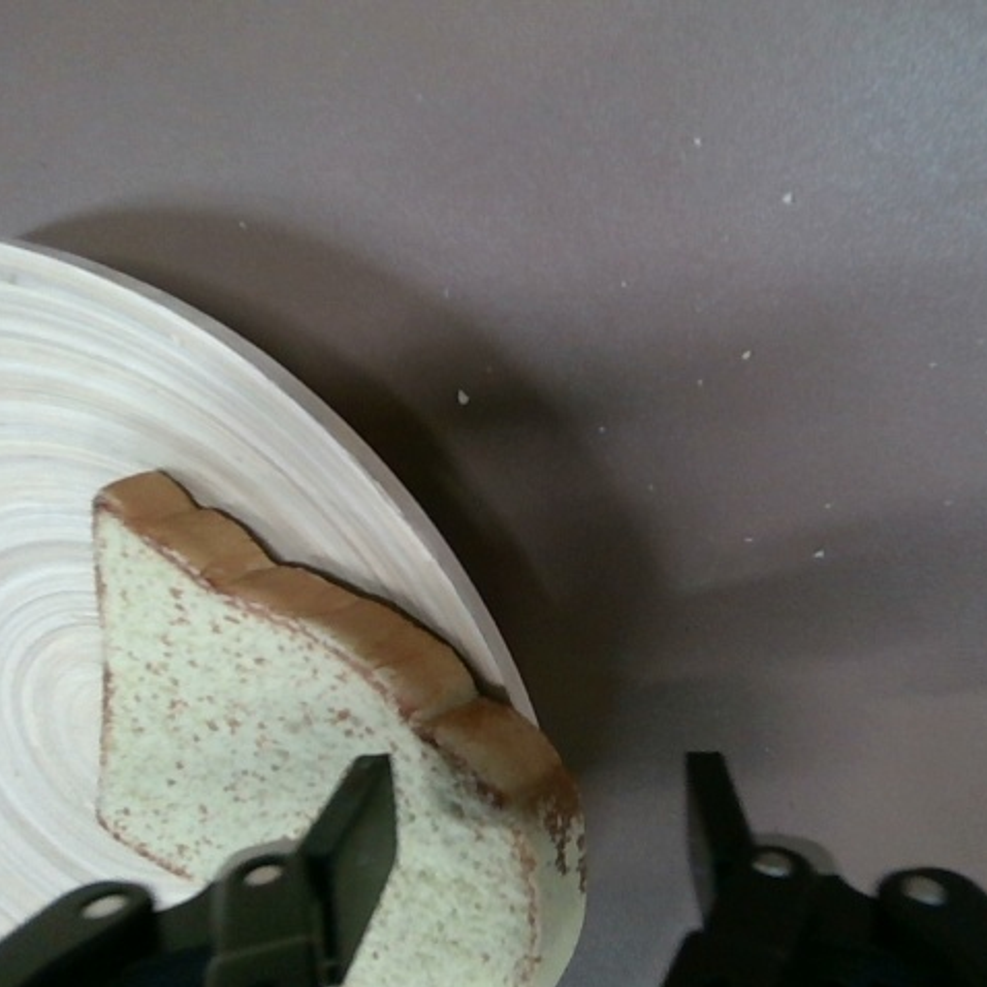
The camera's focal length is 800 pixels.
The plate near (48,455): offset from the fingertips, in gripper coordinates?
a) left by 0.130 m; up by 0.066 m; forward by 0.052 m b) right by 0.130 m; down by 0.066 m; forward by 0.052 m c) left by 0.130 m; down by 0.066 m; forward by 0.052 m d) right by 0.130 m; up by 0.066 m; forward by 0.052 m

a

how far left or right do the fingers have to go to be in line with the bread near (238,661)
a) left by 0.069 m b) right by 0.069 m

a

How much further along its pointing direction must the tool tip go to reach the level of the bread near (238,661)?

0.020 m

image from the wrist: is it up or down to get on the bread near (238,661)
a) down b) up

b

